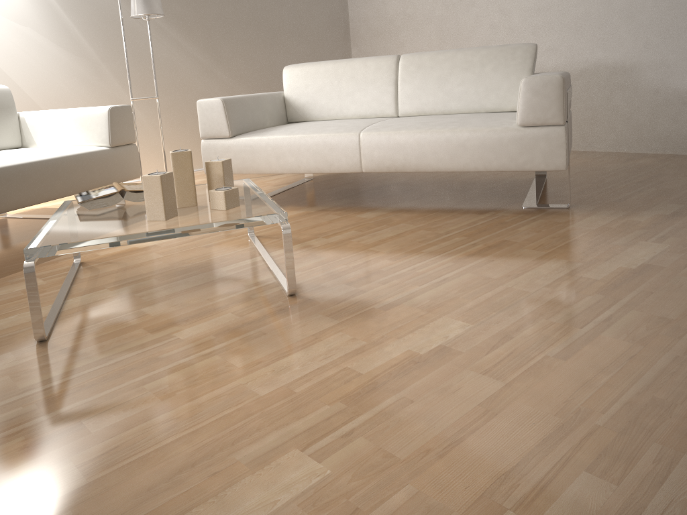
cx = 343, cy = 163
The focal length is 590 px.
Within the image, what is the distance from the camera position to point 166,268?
2.11 metres

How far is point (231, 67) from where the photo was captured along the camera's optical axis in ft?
15.7

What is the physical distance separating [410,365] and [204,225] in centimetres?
71

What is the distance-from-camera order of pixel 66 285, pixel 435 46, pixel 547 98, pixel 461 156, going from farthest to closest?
1. pixel 435 46
2. pixel 461 156
3. pixel 547 98
4. pixel 66 285

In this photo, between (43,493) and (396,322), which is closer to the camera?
(43,493)

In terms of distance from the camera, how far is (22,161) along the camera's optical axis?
8.18 ft

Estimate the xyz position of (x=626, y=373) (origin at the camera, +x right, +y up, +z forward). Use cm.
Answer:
(56, -42, 117)

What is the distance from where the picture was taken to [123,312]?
5.60 ft

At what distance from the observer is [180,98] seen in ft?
14.8

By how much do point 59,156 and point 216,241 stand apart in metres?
0.87

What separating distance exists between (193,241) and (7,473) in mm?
1467

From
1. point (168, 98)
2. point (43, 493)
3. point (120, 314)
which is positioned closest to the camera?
point (43, 493)

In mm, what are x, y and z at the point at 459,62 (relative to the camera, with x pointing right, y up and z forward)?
(613, 535, 3112)

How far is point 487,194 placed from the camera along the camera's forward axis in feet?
9.61

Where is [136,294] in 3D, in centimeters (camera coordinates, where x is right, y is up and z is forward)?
(-65, -41, 185)

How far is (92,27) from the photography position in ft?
13.2

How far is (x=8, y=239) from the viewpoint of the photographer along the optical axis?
9.02 ft

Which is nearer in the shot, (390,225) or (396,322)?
(396,322)

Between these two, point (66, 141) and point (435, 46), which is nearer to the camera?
point (66, 141)

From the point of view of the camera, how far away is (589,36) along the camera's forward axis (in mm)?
3982

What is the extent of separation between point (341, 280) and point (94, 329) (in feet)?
2.35

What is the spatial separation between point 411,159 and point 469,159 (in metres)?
0.26

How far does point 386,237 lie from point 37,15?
2895 mm
